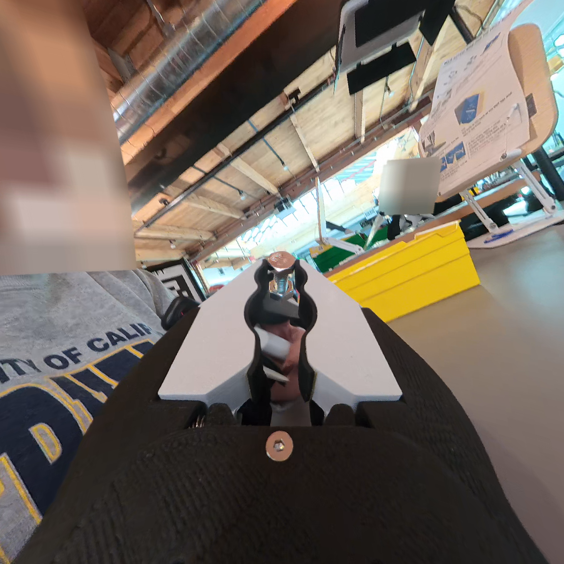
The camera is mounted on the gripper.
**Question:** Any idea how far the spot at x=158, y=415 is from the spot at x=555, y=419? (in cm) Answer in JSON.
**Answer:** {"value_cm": 20}

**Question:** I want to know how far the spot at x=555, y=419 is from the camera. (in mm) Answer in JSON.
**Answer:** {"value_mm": 129}

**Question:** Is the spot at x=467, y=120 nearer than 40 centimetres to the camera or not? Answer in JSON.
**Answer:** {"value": false}

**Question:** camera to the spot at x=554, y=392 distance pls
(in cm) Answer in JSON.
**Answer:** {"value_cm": 14}

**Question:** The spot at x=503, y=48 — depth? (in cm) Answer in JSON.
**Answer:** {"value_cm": 46}

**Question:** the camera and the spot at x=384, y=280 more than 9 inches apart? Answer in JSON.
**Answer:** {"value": true}

